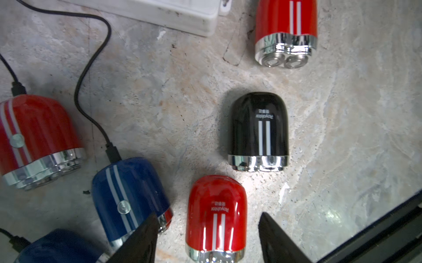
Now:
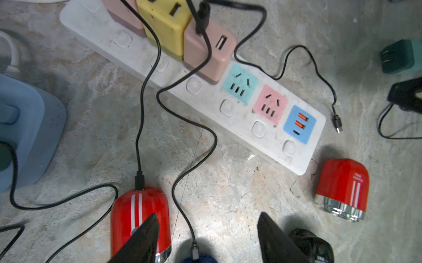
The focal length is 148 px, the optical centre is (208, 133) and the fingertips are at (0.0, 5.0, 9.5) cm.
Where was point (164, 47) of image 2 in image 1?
out of view
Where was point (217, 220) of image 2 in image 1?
[141, 119]
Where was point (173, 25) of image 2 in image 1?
out of view
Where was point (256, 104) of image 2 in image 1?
out of view
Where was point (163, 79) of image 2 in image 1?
out of view
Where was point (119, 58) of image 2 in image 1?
out of view
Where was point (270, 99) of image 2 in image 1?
out of view
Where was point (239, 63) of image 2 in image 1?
out of view
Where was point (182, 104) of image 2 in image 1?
out of view
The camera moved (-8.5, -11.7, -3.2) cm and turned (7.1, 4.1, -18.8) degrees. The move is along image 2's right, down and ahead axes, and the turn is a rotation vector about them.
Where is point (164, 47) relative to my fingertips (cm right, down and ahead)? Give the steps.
Same point in image 1: out of view, so can't triangulate
Depth ~ 14.1 cm
Right of the camera ~ -4.2 cm
Down from the camera ~ -7.8 cm
Offset = (right, down, depth) - fingertips = (-4.2, -7.8, 14.1) - (0.0, 5.0, 9.5) = (-4.2, -12.8, 4.6) cm
Between the fingers? no
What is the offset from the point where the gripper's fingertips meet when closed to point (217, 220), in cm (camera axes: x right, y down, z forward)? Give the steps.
Same point in image 1: (141, 119)
Lens distortion: small
Corrected for the turn = (141, 119) rotated by (-7.1, -4.1, 18.8) degrees = (134, 114)
Disparity in y = 114 - 220 = -106 px
Pixels from centre = 114 - 133 = -19 px
Depth = (focal length * move down - pixels from centre * move ahead) / disparity = (148 * (-11.7) - (-19) * (-3.2)) / (-106) = (-1731.6 - 60.8) / (-106) = -1792.4 / (-106) = 16.9 cm
Right of the camera ~ 1.1 cm
Down from the camera ~ 9.3 cm
Offset = (right, down, depth) - fingertips = (1.1, 9.3, 16.9) - (0.0, 5.0, 9.5) = (1.1, 4.3, 7.4) cm
Between the fingers? no
